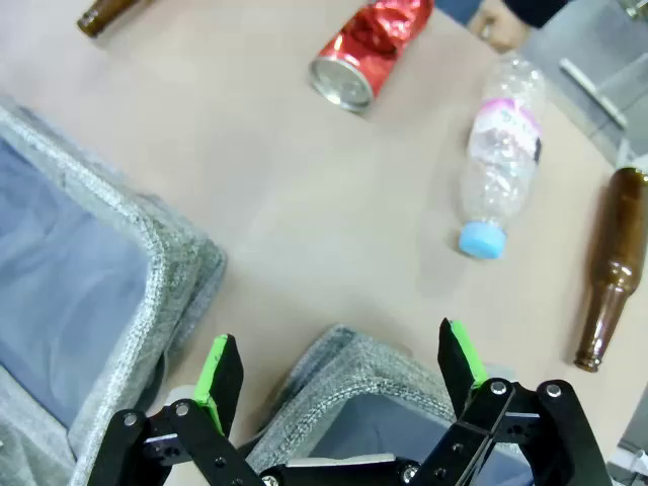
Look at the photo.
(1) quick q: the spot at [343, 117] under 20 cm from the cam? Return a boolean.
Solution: False
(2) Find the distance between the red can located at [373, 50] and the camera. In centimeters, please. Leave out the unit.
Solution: 22.9
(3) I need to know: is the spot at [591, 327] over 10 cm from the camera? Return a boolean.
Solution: True
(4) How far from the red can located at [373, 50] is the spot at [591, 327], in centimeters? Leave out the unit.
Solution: 27.9
